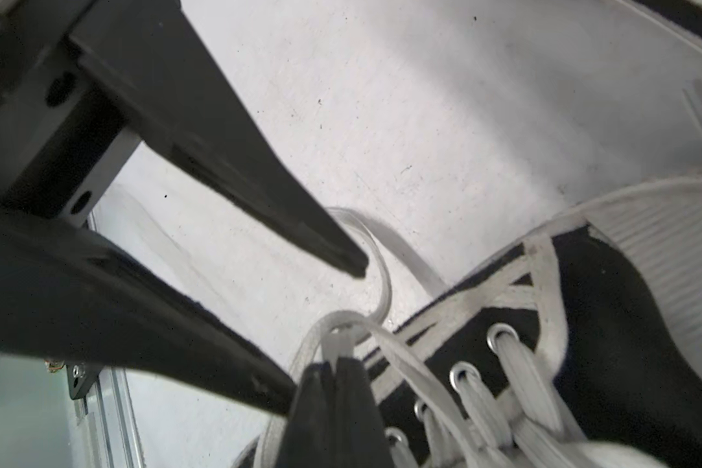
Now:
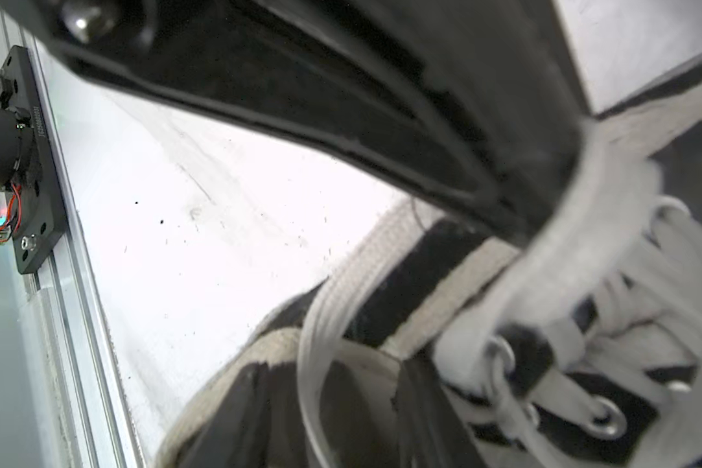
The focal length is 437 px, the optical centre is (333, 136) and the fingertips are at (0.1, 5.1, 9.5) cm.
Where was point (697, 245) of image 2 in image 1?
[483, 400]
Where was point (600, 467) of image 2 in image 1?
out of view
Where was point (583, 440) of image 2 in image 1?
out of view
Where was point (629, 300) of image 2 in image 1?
[449, 441]
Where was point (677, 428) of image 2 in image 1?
out of view
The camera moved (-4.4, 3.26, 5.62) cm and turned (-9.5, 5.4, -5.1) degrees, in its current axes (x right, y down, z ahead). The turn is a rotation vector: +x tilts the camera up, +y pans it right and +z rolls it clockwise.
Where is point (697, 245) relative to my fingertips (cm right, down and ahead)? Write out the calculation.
Match in image 1: (483, 400)
Lens distortion: small
Without the rotation = (483, 400) rotated by (9.5, -5.4, 5.1) degrees = (410, 314)
Disparity in x = 410 - 697 = -287 px
Pixels from centre = 410 - 333 = 77 px
Depth = (focal length * move right - pixels from centre * move ahead) / disparity = (437 * (-4.4) - 77 * 5.62) / (-287) = (-1922.8 - 432.74) / (-287) = -2355.54 / (-287) = 8.2 cm
Right of the camera: about 6.9 cm
Down from the camera: about 1.9 cm
Offset = (right, down, depth) - fingertips = (6.9, 1.9, 8.2) - (0.1, 5.1, 9.5) = (6.8, -3.2, -1.3) cm
Between the fingers? no
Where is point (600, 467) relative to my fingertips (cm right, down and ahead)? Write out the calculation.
Match in image 1: out of view, so can't triangulate
Depth by eye: about 8.5 cm
Right of the camera: about 5.2 cm
Down from the camera: about 6.0 cm
Offset = (right, down, depth) - fingertips = (5.2, 6.0, 8.5) - (0.1, 5.1, 9.5) = (5.1, 0.9, -1.0) cm
Between the fingers? no
